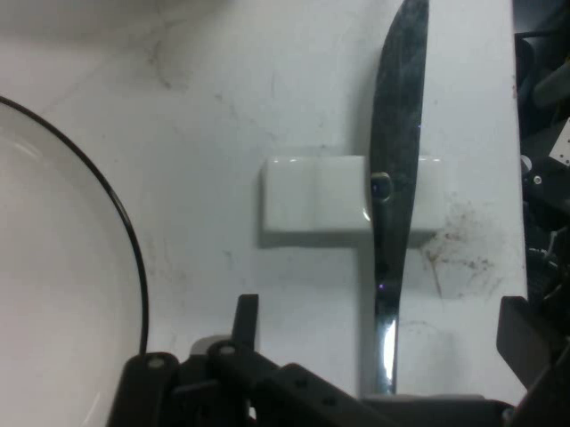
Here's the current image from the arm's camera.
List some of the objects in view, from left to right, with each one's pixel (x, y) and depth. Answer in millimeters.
- white plate: [74, 298], 219 mm
- silver metal knife: [397, 110], 198 mm

